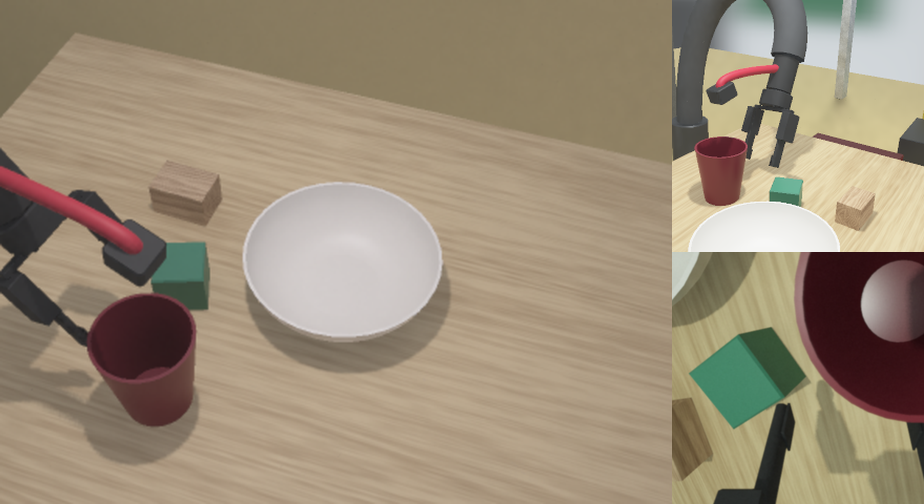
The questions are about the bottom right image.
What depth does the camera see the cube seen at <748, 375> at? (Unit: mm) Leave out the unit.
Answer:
156
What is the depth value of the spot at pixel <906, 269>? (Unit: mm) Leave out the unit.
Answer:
143
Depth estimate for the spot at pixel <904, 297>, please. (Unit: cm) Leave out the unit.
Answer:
14.9
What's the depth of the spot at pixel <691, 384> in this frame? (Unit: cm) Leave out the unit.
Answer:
23.7
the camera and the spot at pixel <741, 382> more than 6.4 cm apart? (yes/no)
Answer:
Yes
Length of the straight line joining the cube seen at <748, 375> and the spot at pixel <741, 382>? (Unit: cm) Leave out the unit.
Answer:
0.8
